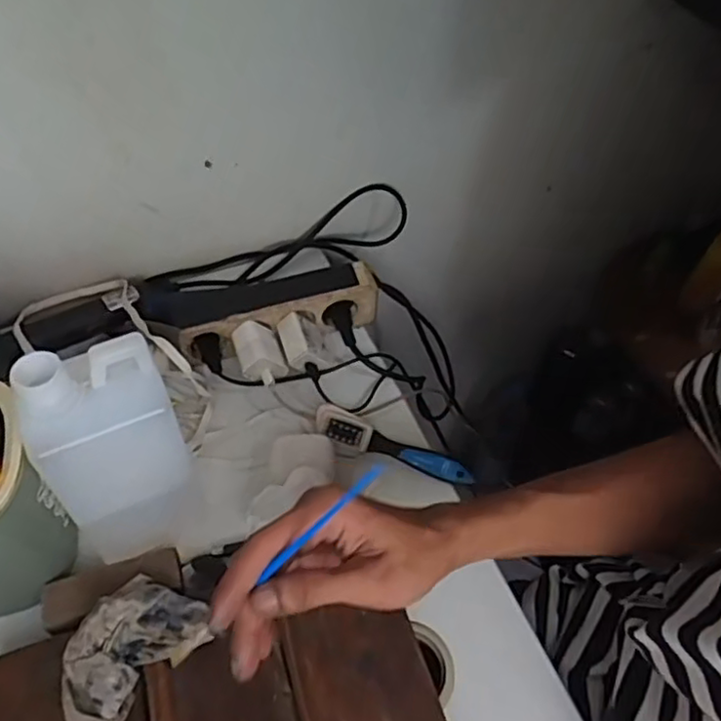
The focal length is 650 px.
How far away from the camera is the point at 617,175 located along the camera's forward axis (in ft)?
3.097

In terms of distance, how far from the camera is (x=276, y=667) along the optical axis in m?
0.438

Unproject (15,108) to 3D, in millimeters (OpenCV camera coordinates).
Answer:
(-278, -202, 521)

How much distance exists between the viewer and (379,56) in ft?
2.138

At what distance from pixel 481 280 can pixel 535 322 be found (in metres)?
0.136

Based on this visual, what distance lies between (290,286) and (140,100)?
21.2 centimetres

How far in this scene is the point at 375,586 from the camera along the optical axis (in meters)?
0.357

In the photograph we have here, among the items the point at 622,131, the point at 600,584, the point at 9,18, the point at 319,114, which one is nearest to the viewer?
the point at 9,18

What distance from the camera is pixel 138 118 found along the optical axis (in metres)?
0.568

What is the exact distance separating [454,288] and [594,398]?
0.343 m

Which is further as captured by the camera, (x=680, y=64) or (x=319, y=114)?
(x=680, y=64)

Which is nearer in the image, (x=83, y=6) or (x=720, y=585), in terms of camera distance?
(x=720, y=585)

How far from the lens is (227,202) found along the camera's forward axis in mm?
681

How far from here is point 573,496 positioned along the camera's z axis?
0.427m

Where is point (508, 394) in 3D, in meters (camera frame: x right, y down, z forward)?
(0.268, 0.062, 1.190)

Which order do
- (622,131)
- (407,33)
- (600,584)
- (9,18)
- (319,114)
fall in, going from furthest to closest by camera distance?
(622,131)
(319,114)
(407,33)
(600,584)
(9,18)

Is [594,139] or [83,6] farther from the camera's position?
[594,139]

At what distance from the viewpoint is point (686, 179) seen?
955 mm

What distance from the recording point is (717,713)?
1.046ft

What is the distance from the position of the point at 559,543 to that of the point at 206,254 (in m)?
0.478

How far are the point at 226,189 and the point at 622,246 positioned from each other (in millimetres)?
655

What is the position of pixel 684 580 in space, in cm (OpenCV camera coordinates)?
(22.4, 15.3, 45.8)

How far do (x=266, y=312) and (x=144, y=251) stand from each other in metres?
0.164
